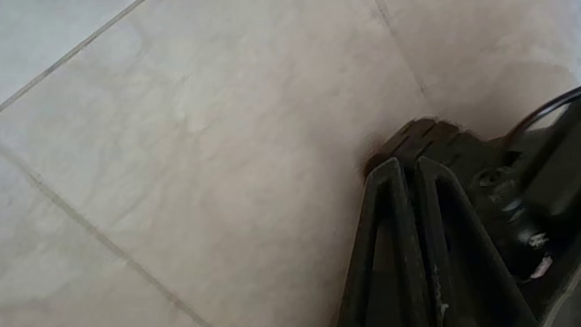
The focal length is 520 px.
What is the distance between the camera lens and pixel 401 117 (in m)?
0.506

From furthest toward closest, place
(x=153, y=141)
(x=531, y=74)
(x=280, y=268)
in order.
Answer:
(x=531, y=74), (x=280, y=268), (x=153, y=141)

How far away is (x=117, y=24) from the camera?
0.365 meters

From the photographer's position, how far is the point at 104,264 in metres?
0.380

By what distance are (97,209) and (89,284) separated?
2.08 inches

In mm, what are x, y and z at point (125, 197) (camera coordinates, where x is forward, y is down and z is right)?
(381, 24, -113)

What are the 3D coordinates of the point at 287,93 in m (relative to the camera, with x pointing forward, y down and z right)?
(0.436, -0.057, -0.001)

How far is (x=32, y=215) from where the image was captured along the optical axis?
1.162 ft

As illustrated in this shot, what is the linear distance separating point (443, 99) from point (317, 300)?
0.241 metres

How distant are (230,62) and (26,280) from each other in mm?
202

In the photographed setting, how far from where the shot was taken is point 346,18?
0.460 meters

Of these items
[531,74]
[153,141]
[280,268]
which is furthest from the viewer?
[531,74]

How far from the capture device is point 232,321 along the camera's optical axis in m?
0.436

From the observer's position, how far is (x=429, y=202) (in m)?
0.101

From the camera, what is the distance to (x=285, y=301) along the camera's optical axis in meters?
0.460

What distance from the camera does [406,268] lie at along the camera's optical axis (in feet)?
0.291

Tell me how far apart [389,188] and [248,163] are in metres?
0.318

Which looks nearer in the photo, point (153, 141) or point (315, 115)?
point (153, 141)

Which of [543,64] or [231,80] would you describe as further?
[543,64]

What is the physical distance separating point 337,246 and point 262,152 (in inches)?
4.65

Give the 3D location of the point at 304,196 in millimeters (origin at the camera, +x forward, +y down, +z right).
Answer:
(457, 29, 13)

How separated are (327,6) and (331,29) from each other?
0.060 feet

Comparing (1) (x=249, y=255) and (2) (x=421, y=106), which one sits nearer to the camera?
(1) (x=249, y=255)
